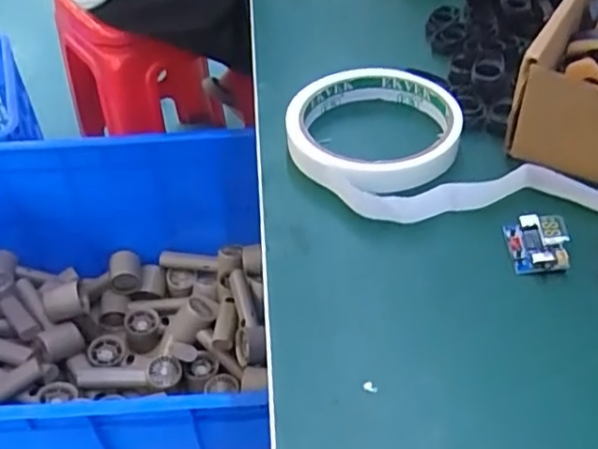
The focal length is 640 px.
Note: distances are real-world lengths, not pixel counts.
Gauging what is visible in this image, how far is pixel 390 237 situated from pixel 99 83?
959mm

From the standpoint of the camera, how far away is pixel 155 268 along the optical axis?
3.592ft

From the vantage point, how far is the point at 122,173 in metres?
0.99

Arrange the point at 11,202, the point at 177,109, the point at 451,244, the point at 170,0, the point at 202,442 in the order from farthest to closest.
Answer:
the point at 177,109 > the point at 11,202 > the point at 170,0 > the point at 202,442 > the point at 451,244

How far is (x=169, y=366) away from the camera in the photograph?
3.172ft

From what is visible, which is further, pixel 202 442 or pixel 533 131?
pixel 202 442

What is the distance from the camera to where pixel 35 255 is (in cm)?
109.6

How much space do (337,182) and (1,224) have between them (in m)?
0.91

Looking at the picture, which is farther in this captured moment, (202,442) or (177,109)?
(177,109)

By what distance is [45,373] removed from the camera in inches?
36.82

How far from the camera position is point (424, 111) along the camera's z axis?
0.36 meters

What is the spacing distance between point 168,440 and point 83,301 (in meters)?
0.37

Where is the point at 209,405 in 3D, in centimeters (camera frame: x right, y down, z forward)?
(-9.1, 18.5, 65.2)

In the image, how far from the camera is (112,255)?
1.08 m

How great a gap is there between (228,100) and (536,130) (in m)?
1.10

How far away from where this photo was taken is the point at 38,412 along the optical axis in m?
0.65

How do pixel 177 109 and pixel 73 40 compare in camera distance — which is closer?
pixel 73 40

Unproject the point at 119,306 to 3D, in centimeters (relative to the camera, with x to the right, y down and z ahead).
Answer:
(-30.5, 14.0, 107.8)

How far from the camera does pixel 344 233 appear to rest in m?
0.30

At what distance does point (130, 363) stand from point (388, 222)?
820 millimetres

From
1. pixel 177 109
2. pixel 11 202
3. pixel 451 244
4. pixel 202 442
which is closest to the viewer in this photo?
pixel 451 244

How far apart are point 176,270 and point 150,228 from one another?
0.09 meters

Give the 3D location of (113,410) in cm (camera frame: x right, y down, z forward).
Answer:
(-19.1, 19.0, 65.2)
